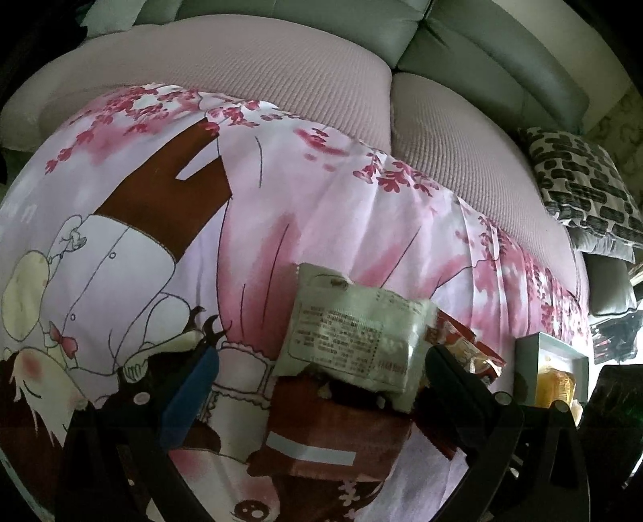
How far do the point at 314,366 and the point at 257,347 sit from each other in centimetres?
3.2

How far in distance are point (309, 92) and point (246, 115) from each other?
131 mm

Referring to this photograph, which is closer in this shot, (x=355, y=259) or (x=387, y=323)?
(x=387, y=323)

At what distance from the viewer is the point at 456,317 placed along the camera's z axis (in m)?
0.173

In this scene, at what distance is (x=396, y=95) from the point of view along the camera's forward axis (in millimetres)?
417

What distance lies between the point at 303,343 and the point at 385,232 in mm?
105

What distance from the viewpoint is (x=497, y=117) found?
0.511m

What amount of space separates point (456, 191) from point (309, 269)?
0.254m

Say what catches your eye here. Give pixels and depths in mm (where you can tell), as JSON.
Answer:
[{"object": "white snack packet", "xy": [354, 333], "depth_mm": 116}, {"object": "sheet", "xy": [321, 208], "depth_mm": 163}, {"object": "brown packet", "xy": [334, 433], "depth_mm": 99}, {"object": "pink-covered sofa", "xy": [248, 61]}, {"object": "black-and-white cushion", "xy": [583, 180]}]

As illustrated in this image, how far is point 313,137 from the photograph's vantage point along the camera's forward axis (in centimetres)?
19.5

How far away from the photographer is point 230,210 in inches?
5.51

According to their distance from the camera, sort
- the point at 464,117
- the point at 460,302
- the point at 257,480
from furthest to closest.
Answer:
the point at 464,117 → the point at 460,302 → the point at 257,480

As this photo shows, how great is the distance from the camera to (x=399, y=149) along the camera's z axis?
0.998 feet

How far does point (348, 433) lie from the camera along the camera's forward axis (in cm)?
10.1

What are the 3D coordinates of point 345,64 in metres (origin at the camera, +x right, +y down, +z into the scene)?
(0.046, -0.402, 0.338)

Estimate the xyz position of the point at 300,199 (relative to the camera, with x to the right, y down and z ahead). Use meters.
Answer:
(-0.013, -0.052, 0.160)

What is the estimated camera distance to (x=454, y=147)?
304 mm

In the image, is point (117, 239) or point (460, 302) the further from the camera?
point (460, 302)
